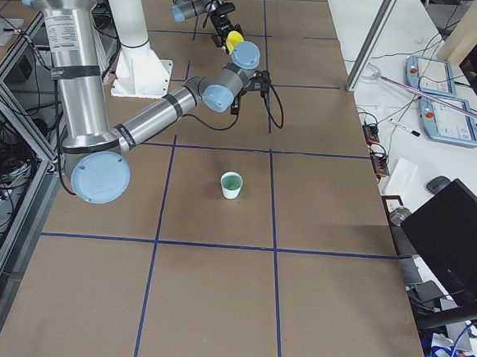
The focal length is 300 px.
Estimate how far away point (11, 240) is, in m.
1.771
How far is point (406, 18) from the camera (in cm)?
199.2
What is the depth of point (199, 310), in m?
0.905
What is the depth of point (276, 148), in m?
1.254
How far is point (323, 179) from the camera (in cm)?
116.5
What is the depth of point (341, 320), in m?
0.888
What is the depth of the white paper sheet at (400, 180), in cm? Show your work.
Edge pixels: (391, 176), (410, 185)
Real size ≈ 8.4 cm
Size in the image = √((410 - 391)² + (185 - 176)²) = 21 px
Distance = focal length × real size / size in the image = 300 × 8.4 / 21 = 120.0 cm
